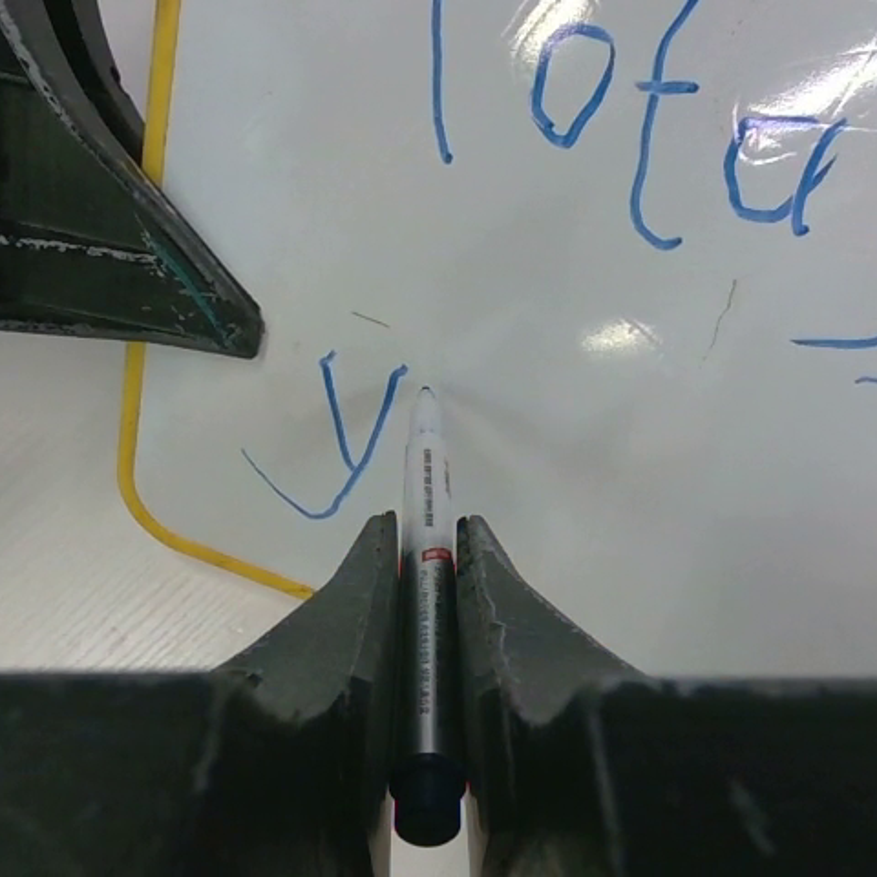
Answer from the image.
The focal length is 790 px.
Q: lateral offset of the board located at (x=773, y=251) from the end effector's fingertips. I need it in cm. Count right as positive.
7.9

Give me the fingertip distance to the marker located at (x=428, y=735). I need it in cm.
5.8

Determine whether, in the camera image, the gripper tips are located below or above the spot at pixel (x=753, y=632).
above

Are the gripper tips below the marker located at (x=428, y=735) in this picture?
no

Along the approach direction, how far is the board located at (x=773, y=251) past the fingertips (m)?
0.067

